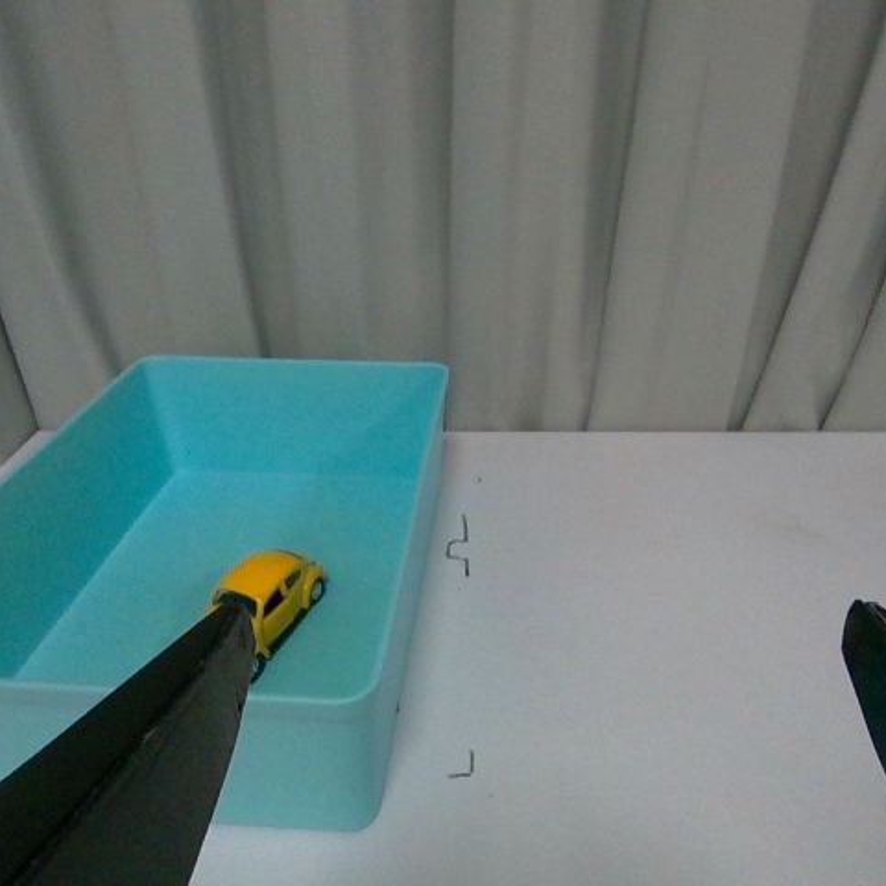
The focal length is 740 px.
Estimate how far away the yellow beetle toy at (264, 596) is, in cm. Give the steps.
Real size ≈ 4.9 cm
Endpoints: (231, 569), (295, 622)
Size in the image = √((295 - 231)² + (622 - 569)²) = 83 px
Depth = focal length · real size / size in the image = 740 · 4.9 / 83 = 43.7 cm
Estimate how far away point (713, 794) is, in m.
0.361
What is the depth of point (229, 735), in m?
0.093
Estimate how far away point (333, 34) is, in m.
0.453
